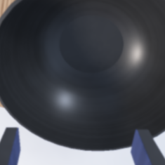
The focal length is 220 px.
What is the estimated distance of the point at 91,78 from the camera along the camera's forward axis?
289 millimetres

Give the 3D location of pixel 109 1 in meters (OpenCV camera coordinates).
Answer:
(0.027, -0.082, 0.223)

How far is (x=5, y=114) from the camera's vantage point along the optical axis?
0.349 metres

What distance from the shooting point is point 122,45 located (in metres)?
0.262

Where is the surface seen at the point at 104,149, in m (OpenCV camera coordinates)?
(0.024, 0.075, 0.254)

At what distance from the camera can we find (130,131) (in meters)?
0.258

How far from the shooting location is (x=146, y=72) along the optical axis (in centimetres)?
25.9

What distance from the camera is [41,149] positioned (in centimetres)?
39.4

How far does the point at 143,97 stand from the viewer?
0.263 metres

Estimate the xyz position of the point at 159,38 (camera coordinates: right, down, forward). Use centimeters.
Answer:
(7.7, -4.5, 22.8)

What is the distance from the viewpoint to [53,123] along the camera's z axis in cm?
26.8

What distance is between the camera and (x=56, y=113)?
0.906ft
